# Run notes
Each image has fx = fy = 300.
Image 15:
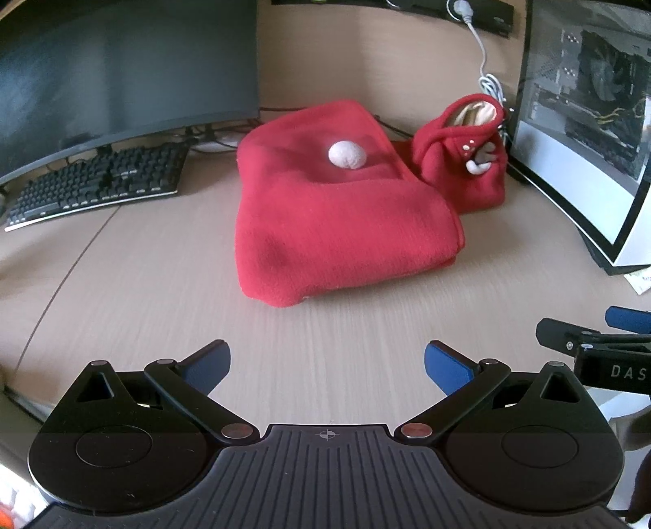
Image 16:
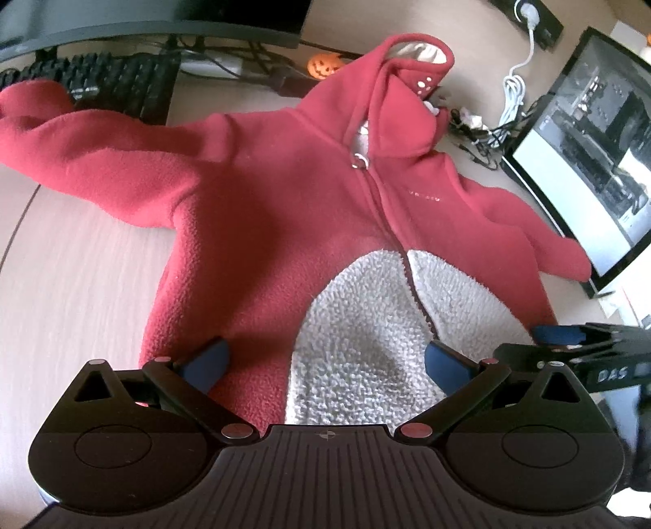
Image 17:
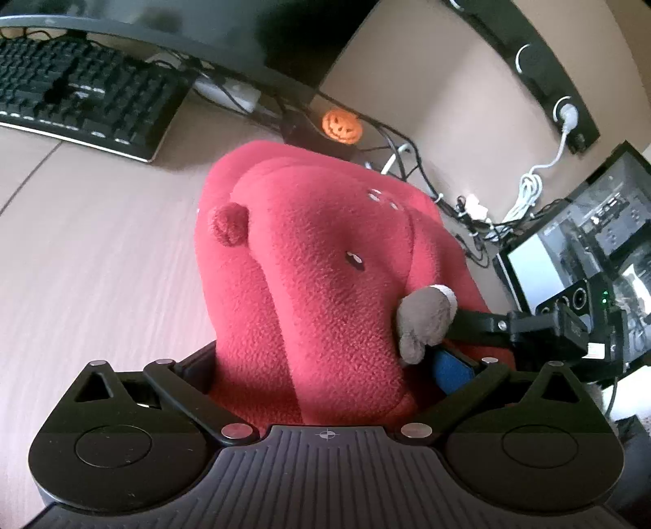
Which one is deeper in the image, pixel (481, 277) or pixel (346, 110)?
Pixel (481, 277), I'd say.
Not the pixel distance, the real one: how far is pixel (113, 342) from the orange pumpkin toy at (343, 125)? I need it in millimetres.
They're about 358 mm apart.
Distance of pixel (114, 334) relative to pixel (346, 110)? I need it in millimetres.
Best guess: 366 mm.
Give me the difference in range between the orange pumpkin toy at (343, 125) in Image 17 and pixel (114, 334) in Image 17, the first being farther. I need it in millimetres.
It's 219 mm deeper.
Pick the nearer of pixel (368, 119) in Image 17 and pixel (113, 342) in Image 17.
That would be pixel (113, 342) in Image 17.
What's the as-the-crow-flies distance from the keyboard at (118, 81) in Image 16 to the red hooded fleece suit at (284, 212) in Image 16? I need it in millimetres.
It comes to 230 mm.
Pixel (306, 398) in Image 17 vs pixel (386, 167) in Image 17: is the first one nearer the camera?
Yes.
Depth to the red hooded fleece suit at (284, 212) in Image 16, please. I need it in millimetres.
Depth: 209 mm.
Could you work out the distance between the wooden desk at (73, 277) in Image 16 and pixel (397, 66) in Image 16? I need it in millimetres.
That's roughly 386 mm.
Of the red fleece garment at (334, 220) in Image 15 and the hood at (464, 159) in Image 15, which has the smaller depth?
Pretty sure it's the red fleece garment.
